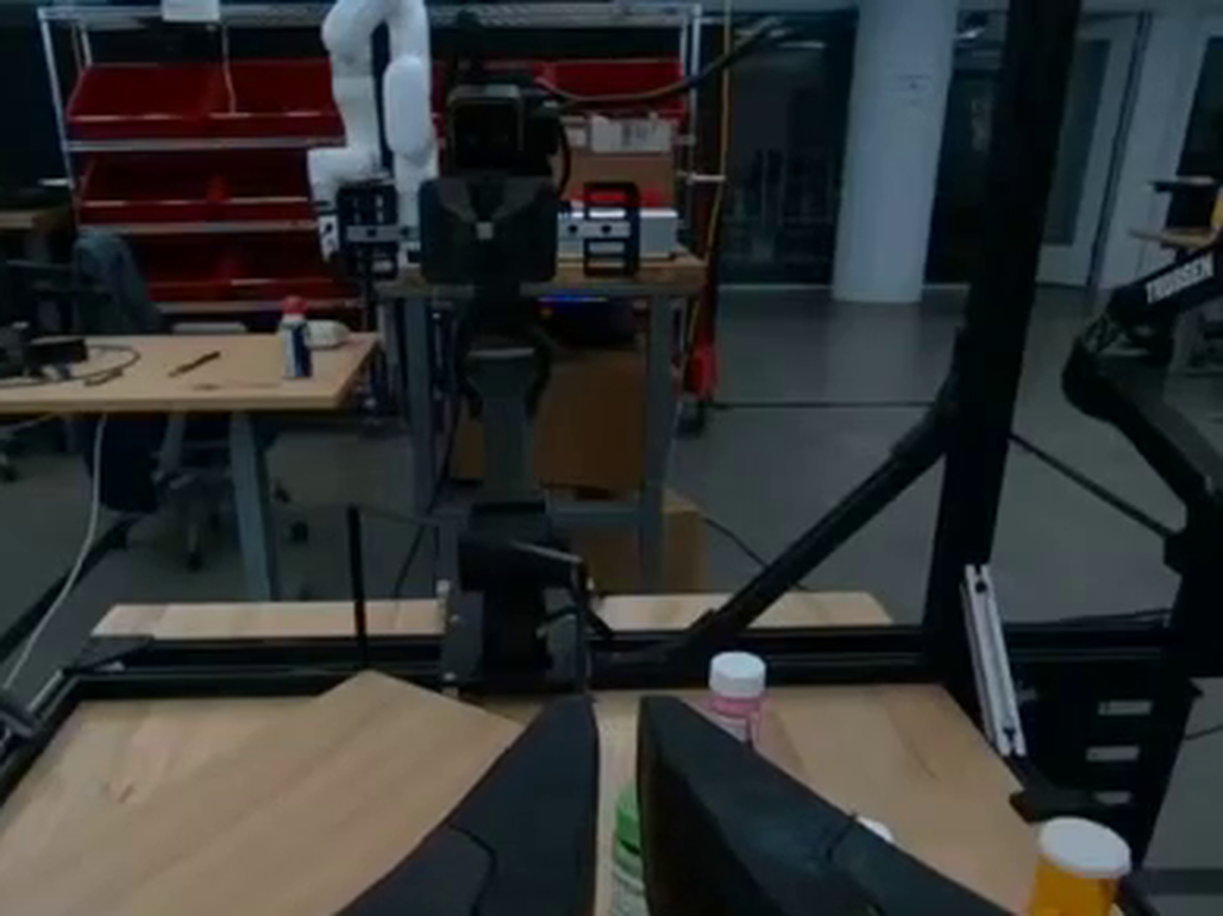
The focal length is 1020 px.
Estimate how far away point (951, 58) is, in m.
5.04
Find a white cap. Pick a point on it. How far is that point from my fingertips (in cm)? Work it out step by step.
Where the fingertips would meet: at (634, 750), depth ≈ 11.0 cm
White cap: at (1086, 848), depth ≈ 55.4 cm
Forward = object depth - fingertip depth = 55.4 - 11.0 = 44.4 cm
Right of the fingertips ≈ 29.0 cm
Down from the fingertips ≈ 13.2 cm
Distance = √(forward² + right² + down²) = √(44.4² + 29.0² + 13.2²) = 54.6 cm
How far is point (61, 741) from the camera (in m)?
0.78
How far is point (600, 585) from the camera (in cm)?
254.1
